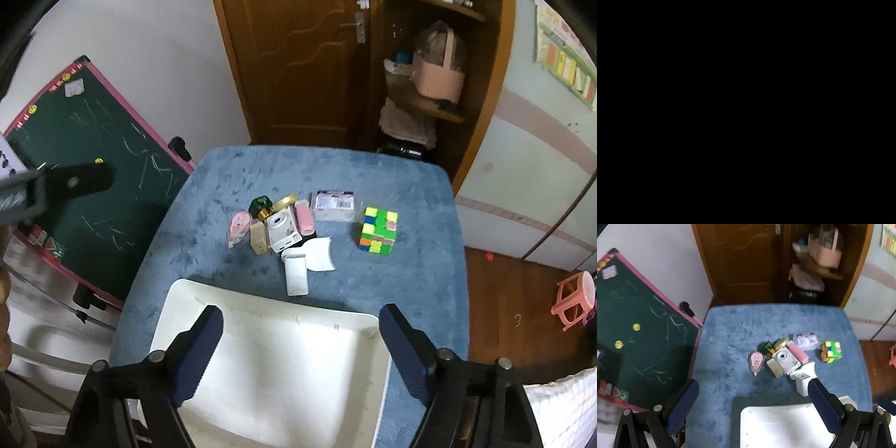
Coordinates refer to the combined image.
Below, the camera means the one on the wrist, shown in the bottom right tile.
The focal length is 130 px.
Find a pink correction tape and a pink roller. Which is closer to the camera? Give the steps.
Pink correction tape: pixel (756, 361), depth ~ 40.5 cm
Pink roller: pixel (799, 353), depth ~ 36.4 cm
Compare the depths: 36.4 < 40.5
Answer: pink roller
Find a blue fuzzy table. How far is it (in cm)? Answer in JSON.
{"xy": [730, 332], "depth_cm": 48.8}
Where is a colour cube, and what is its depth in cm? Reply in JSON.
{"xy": [831, 352], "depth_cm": 35.5}
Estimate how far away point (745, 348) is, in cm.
44.8
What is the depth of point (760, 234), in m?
0.870
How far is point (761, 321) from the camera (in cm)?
50.4
